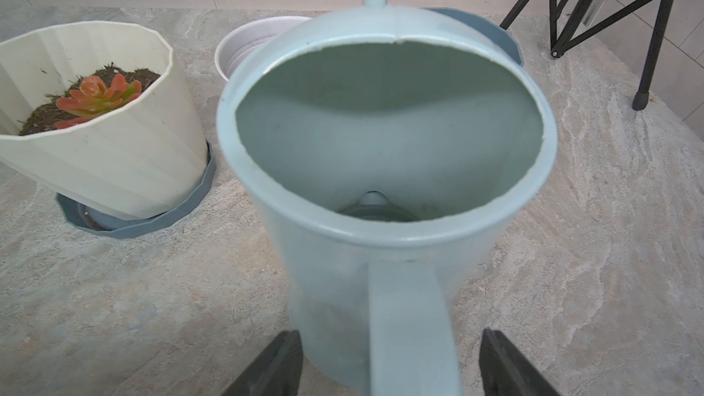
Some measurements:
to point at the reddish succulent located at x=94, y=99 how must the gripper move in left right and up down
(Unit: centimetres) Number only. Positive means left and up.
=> (+23, +4)
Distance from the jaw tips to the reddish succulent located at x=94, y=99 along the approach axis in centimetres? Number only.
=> 16
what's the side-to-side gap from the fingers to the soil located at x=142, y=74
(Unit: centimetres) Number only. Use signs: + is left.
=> +23
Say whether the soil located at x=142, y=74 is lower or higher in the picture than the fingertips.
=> higher
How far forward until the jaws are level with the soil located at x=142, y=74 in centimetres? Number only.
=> 22
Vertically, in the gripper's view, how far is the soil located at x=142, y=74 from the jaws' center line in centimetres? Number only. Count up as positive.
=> +5
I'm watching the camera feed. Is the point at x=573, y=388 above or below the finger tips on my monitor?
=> below
